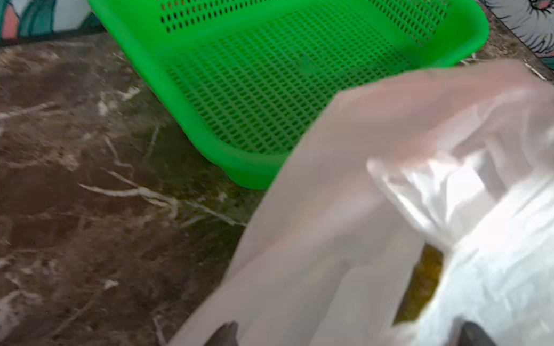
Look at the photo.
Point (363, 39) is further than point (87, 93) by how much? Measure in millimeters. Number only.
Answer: 89
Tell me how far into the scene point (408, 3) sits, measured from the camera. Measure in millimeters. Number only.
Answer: 453
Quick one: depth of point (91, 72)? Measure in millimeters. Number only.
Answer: 394
